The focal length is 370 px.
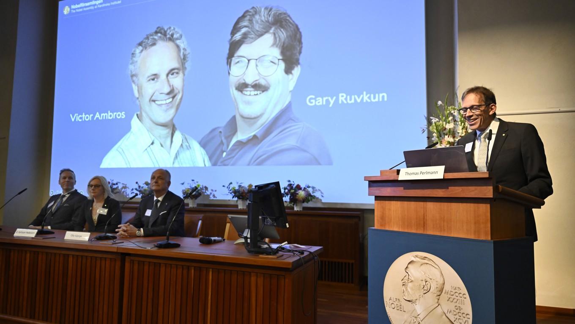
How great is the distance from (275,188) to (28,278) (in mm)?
2001

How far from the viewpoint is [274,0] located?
479cm

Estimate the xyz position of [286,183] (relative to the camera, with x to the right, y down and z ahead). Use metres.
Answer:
(-0.02, 0.27, 4.60)

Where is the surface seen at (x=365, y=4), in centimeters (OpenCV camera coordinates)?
(93, -187, 435)

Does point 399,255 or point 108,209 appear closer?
point 399,255

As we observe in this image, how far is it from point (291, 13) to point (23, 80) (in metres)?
4.52

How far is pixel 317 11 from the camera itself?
456 centimetres

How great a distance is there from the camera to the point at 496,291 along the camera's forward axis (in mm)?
1245

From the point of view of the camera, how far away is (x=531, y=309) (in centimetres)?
145

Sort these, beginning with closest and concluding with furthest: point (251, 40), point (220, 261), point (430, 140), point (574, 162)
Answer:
1. point (220, 261)
2. point (574, 162)
3. point (430, 140)
4. point (251, 40)

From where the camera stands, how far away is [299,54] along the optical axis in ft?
15.2

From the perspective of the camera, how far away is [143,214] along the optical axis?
3.49 meters

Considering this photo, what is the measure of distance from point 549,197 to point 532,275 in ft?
7.28

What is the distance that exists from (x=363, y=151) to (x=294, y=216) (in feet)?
3.61

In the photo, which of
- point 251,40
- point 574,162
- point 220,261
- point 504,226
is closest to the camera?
point 504,226

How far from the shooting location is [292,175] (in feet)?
15.0

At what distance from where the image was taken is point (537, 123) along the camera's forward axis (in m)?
3.33

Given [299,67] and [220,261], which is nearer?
[220,261]

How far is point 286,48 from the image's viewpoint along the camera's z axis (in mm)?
4684

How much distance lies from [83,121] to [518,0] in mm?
5974

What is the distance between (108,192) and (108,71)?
289 cm

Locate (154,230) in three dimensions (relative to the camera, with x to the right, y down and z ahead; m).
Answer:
(-1.13, 0.58, 3.09)
